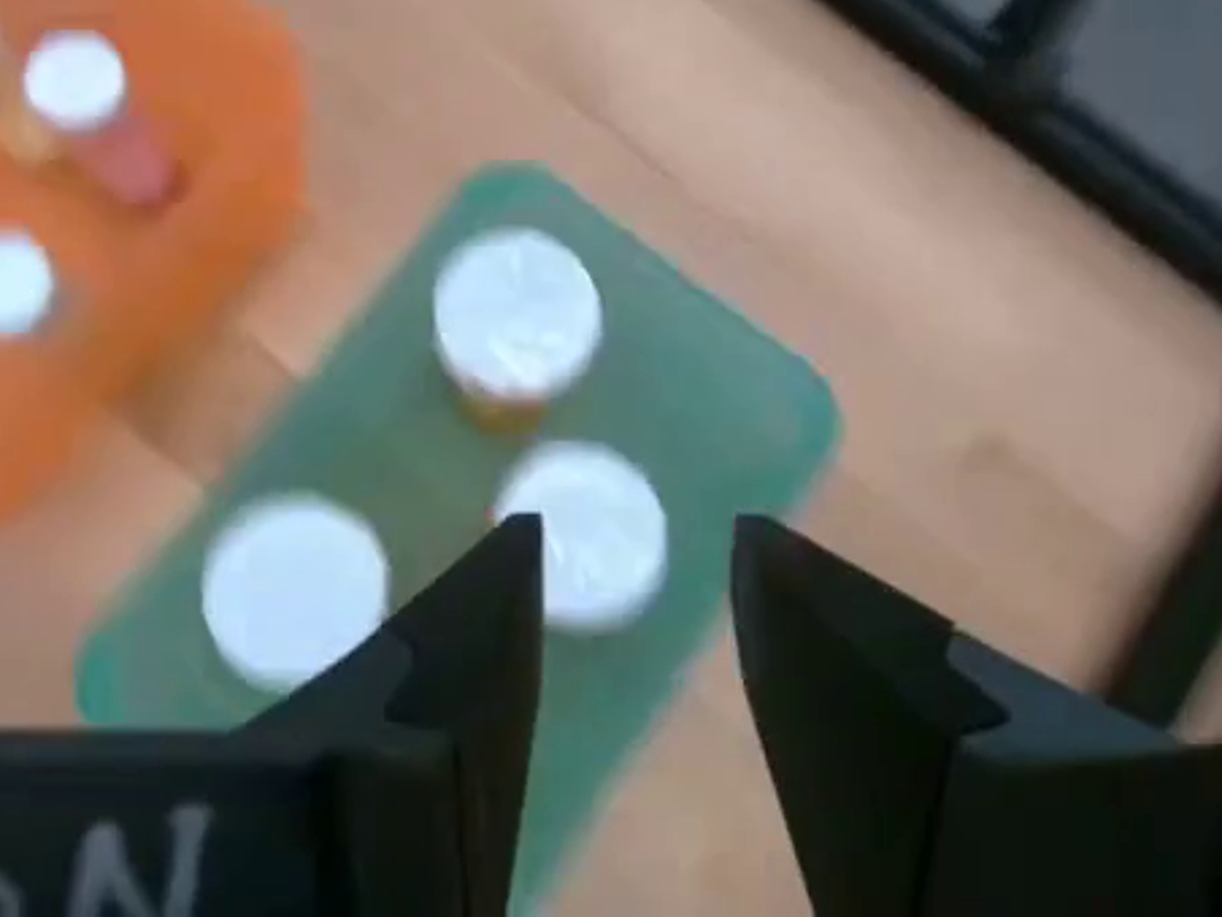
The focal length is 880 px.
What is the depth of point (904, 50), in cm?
36.1
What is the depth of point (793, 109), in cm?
35.4
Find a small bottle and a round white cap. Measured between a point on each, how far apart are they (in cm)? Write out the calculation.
Small bottle: pixel (77, 79), depth ≈ 24.3 cm
Round white cap: pixel (515, 293), depth ≈ 24.6 cm
Gap across the image ≈ 13.5 cm
Depth gap = 24.6 - 24.3 = 0.3 cm
Total distance = √(gap across the image² + depth gap²) = √(13.5² + 0.3²) = 13.5 cm
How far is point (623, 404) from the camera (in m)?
0.32
